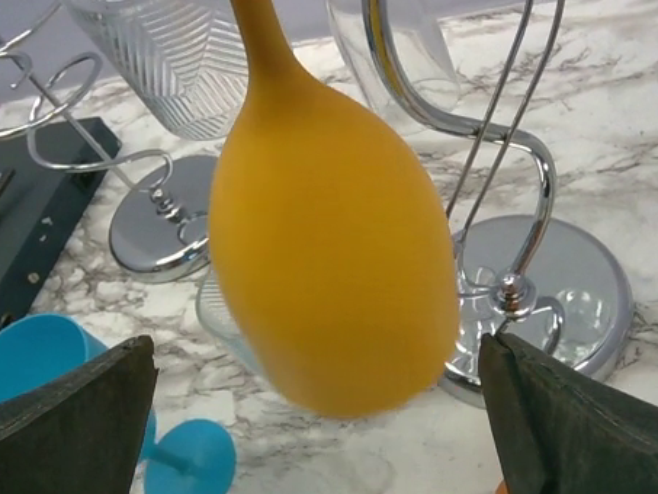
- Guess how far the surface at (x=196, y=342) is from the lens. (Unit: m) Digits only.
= 0.48
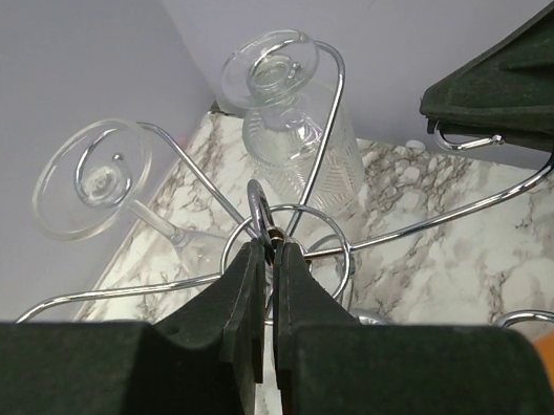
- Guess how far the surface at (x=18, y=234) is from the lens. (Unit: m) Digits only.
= 0.50
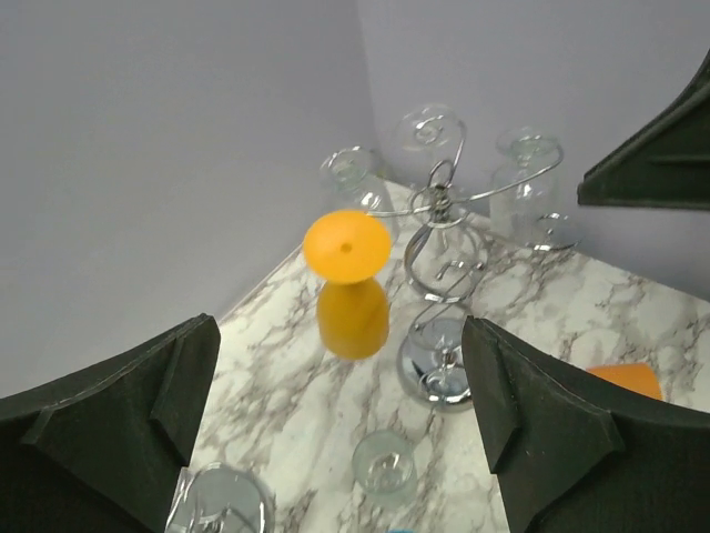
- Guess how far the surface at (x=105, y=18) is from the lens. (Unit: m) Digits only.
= 0.47
